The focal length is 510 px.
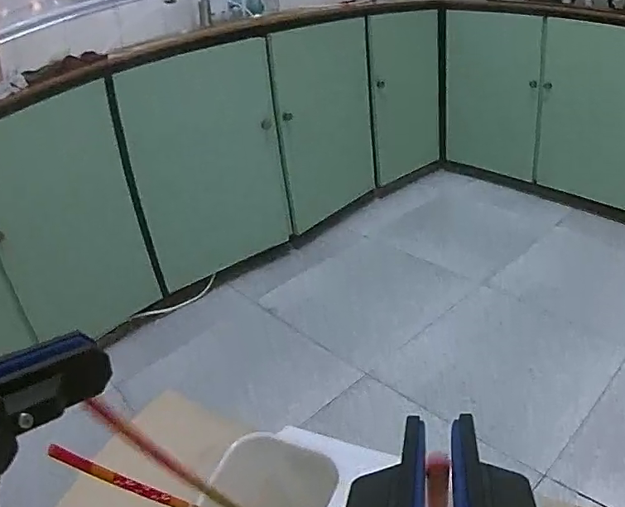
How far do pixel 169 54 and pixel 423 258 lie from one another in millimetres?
1020

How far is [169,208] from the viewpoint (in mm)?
1464

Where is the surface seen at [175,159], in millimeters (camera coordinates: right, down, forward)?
(-405, -272, 1422)

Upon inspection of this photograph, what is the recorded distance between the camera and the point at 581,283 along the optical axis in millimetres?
1384

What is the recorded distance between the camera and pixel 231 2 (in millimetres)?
1874

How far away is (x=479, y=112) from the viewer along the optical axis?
6.577 ft

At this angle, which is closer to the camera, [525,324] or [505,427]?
[505,427]

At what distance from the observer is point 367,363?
1249 millimetres

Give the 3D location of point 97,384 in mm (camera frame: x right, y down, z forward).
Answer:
(-78, 43, 164)

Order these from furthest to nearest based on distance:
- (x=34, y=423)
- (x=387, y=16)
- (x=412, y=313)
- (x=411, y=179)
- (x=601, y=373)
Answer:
(x=411, y=179) → (x=387, y=16) → (x=412, y=313) → (x=601, y=373) → (x=34, y=423)

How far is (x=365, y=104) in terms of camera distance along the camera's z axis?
1.830m

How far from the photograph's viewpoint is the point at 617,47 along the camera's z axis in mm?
1412

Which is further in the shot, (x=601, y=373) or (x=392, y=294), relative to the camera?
(x=392, y=294)

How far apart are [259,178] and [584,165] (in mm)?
1197

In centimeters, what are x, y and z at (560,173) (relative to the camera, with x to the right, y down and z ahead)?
(96.2, -33.6, 181.8)

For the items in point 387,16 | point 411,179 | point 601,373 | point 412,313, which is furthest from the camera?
point 411,179

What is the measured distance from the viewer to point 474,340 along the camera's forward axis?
125.5 centimetres

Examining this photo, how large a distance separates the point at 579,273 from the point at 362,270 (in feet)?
2.280

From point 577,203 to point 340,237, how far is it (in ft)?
3.125

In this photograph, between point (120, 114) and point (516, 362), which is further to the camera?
point (120, 114)

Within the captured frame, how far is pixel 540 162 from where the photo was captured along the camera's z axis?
186.9 centimetres

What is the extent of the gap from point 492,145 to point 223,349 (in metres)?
1.390

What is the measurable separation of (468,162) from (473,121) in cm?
19.8
